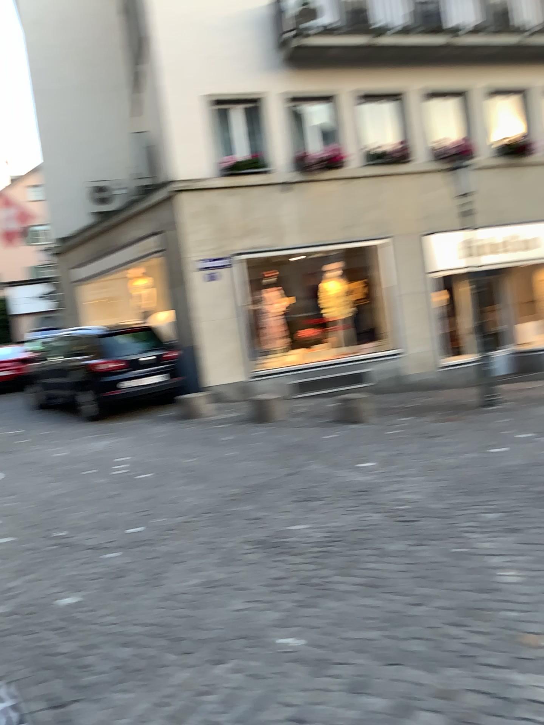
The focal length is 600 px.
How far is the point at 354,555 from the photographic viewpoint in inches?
146

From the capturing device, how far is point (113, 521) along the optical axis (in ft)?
15.6

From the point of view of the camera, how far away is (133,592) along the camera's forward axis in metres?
3.46

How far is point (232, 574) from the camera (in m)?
3.56

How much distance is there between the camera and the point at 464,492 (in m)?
4.71

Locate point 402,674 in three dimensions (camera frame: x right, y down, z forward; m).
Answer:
(0.53, 1.29, 2.42)

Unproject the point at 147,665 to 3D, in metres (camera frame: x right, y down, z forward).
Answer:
(-0.55, 1.38, 2.67)

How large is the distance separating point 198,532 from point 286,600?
132 centimetres

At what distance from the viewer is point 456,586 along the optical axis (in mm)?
3168

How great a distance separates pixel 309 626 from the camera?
2.88m

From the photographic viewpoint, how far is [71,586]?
3.65m

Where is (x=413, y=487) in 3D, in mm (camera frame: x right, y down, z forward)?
(1185, 1099, 4988)

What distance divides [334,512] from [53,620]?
83.1 inches

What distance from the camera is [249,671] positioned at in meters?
2.55
